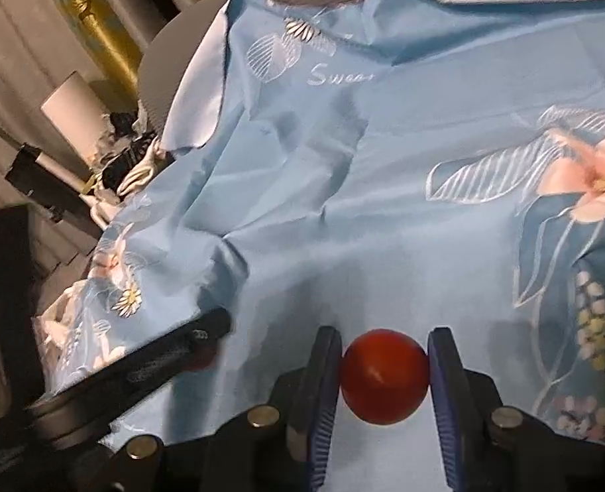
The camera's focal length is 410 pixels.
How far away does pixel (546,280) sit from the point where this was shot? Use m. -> 0.197 m.
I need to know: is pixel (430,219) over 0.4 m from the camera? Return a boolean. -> False
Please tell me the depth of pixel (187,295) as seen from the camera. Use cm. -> 33.7 cm.
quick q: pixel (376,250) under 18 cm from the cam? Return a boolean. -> False
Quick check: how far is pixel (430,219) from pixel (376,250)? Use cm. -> 4.6 cm.
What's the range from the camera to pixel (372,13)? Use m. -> 0.424 m.
